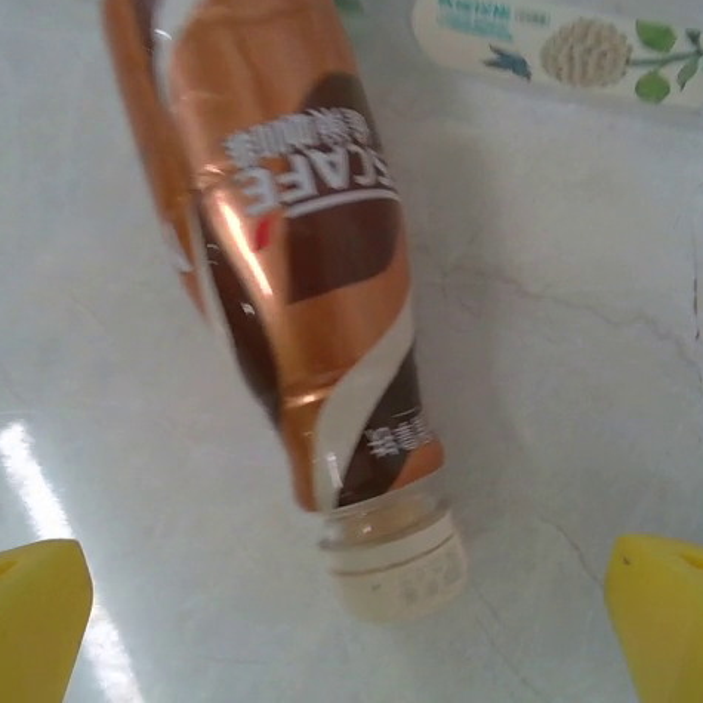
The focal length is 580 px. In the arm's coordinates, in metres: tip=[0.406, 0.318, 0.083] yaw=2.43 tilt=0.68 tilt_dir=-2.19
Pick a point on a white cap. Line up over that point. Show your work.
White cap: pixel (404, 577)
Going straight down, the gripper lands at: (356, 546)
Gap right in the image ≈ 0.010 m
Gap up in the image ≈ -0.007 m
Image right, in the arm's axes = (cos(yaw), sin(yaw)) = (cos(2.43), sin(2.43)) = (-0.757, 0.653)
Image up, in the arm's axes = (-sin(yaw), cos(yaw)) = (-0.653, -0.757)
Move = gap right · image right + gap up · image up = 0.010 · (-0.757, 0.653) + (-0.007) · (-0.653, -0.757) = (-0.003, 0.012) m
New position = tip + move = (0.406, 0.318) + (-0.003, 0.012) = (0.403, 0.330) m
Length of the move = √((-0.003)² + 0.012²) = 0.012 m
Lined up already (within 0.02 m)? 0.012 < 0.02, so yes
